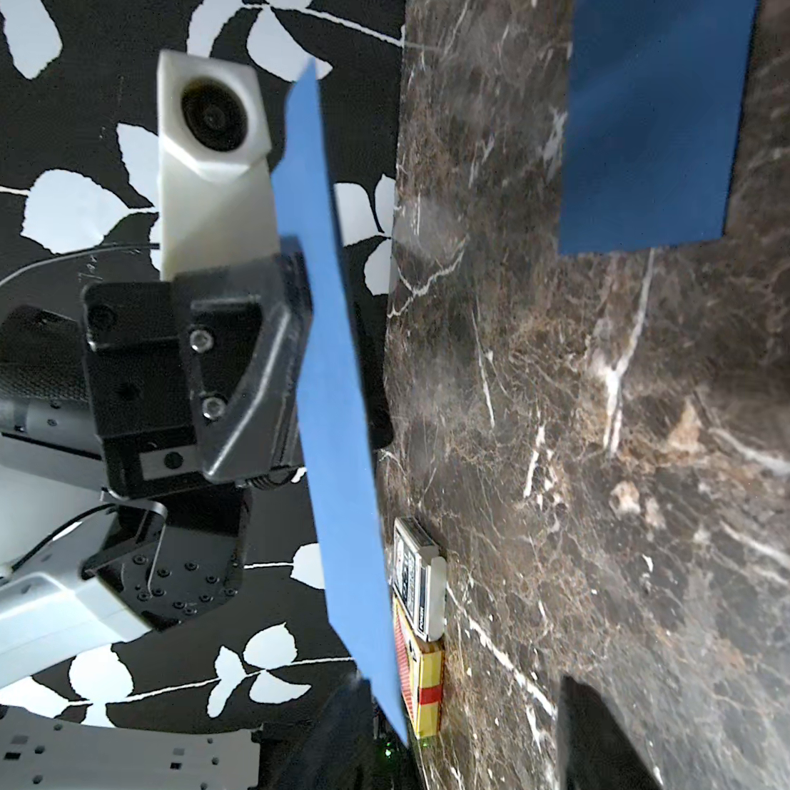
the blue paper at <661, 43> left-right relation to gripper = right
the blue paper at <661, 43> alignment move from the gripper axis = right 0.06 meters, up 0.12 meters
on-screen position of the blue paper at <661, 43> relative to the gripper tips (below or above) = above
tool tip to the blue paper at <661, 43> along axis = 0.12 meters
